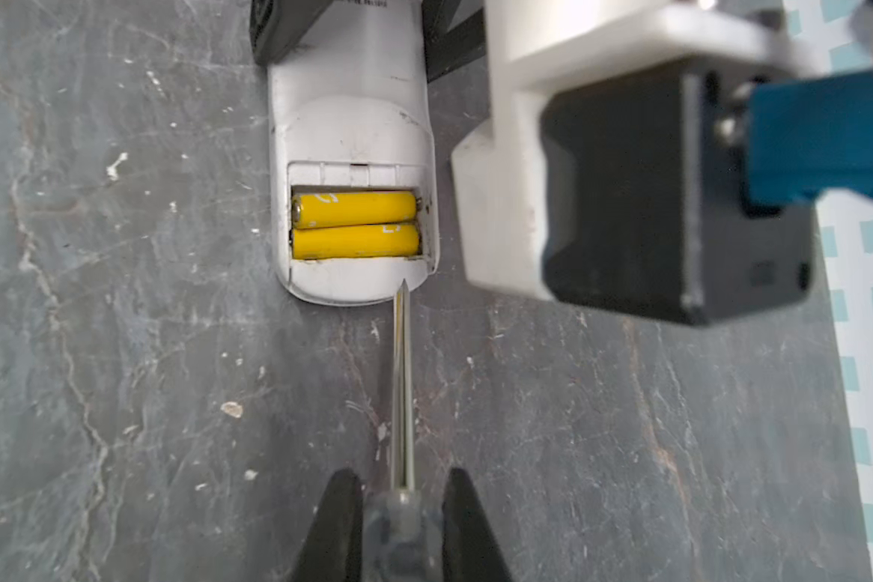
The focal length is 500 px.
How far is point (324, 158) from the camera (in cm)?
16.2
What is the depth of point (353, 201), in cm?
16.3
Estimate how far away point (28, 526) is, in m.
0.121
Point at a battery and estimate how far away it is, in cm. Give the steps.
Location: (322, 209)
Endpoints: (293, 211), (416, 206)
Apparent size = √((416 - 293)² + (211 - 206)²) = 123 px
Actual size ≈ 4.1 cm
Distance from the camera = focal length · actual size / apparent size = 500 · 4.1 / 123 = 16.7 cm
